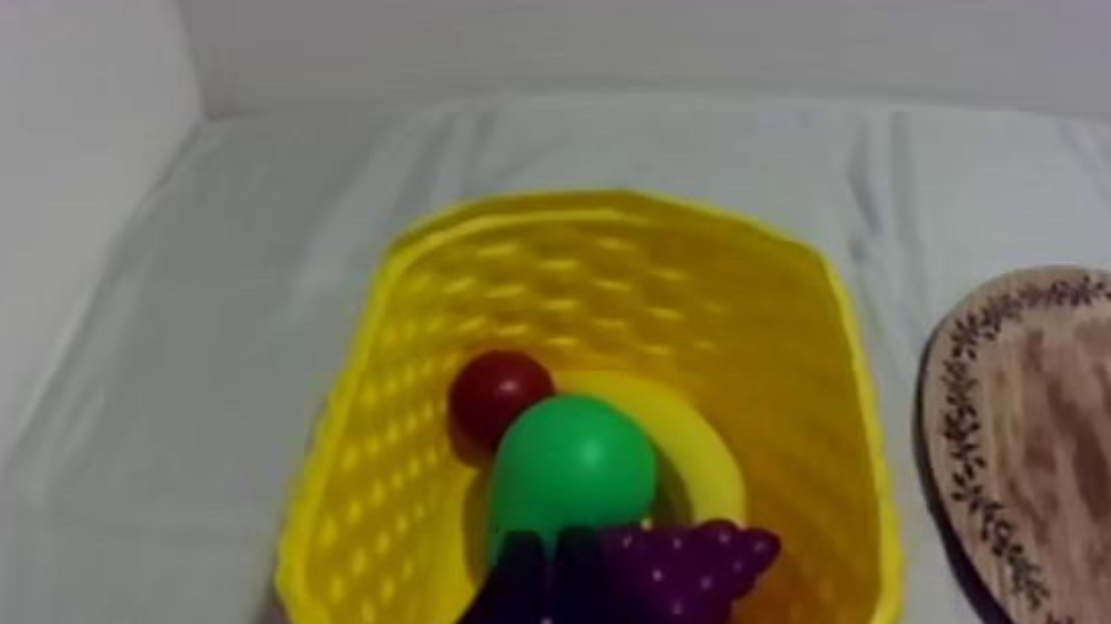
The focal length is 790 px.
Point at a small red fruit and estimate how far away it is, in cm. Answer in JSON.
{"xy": [499, 394], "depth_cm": 35.4}
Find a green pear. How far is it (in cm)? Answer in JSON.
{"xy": [570, 469], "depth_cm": 30.3}
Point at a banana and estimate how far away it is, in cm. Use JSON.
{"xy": [702, 448], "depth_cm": 34.8}
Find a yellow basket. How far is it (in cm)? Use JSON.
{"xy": [785, 387], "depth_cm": 32.3}
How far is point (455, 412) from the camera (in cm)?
36.4
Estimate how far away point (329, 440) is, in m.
0.27
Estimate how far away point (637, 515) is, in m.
0.32
